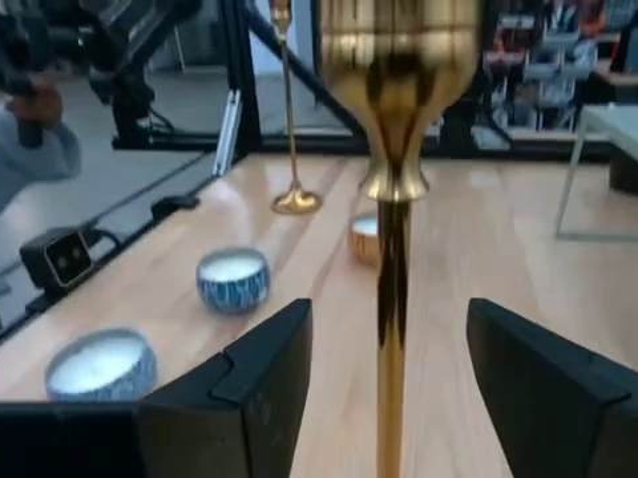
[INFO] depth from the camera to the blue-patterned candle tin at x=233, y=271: 14 inches
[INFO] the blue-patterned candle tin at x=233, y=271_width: 2 inches
